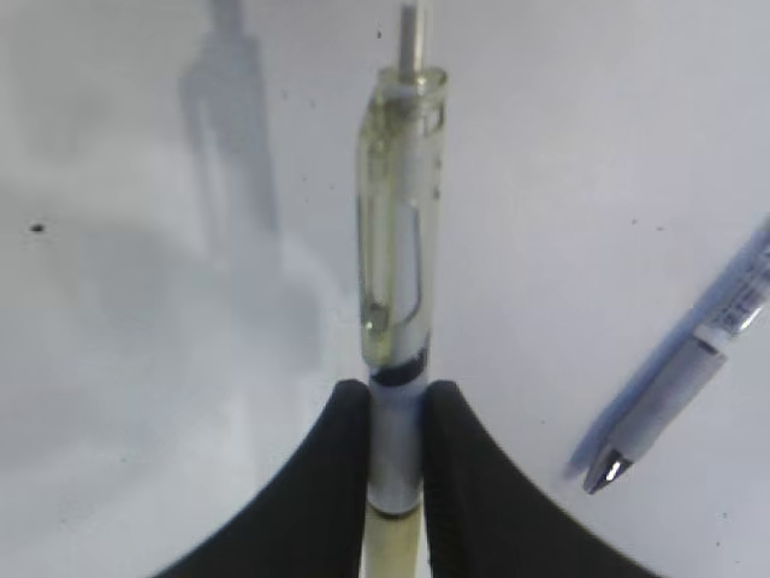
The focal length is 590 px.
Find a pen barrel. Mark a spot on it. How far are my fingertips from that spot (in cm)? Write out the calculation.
Where the fingertips would meet: at (397, 425), depth ≈ 12.0 cm
Pen barrel: at (696, 360), depth ≈ 16.6 cm
Forward = object depth - fingertip depth = 16.6 - 12.0 = 4.6 cm
Right of the fingertips ≈ 8.4 cm
Down from the fingertips ≈ -0.6 cm
Total distance = sqrt(forward^2 + right^2 + down^2) = sqrt(4.6^2 + 8.4^2 + (-0.6)^2) = 9.6 cm
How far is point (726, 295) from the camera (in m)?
0.167
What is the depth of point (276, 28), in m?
0.124
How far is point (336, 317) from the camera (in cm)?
14.7
